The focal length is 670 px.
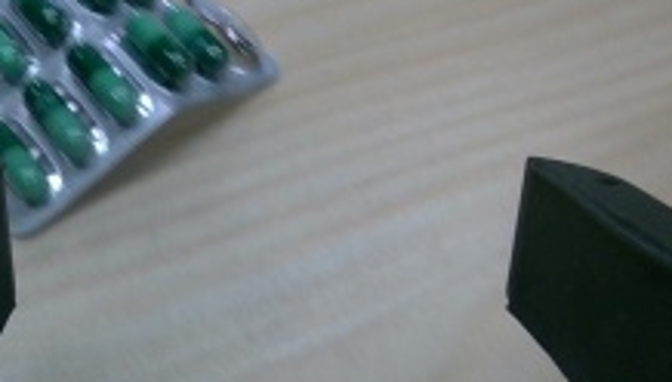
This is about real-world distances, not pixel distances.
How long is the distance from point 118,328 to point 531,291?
78 millimetres

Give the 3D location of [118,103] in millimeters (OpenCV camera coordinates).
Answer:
(-46, -18, 135)

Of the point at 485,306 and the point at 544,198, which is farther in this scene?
the point at 485,306

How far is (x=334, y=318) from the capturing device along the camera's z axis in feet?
0.47

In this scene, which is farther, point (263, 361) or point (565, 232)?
point (263, 361)

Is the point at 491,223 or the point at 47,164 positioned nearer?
the point at 47,164

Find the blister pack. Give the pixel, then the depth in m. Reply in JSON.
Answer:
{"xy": [84, 72], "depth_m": 0.137}

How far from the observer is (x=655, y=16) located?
0.21 metres

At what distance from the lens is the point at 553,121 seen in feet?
0.60

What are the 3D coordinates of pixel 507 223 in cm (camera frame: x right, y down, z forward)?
(3.8, 0.7, 16.6)

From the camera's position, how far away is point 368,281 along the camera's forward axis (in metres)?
0.15

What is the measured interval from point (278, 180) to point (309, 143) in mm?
13

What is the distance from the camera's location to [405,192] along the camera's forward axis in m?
0.16

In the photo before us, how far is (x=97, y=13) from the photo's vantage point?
14.7 centimetres

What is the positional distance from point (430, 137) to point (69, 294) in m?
0.09

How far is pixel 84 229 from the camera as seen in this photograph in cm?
13.8

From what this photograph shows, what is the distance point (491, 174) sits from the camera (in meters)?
0.17

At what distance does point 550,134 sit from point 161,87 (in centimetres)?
10.0
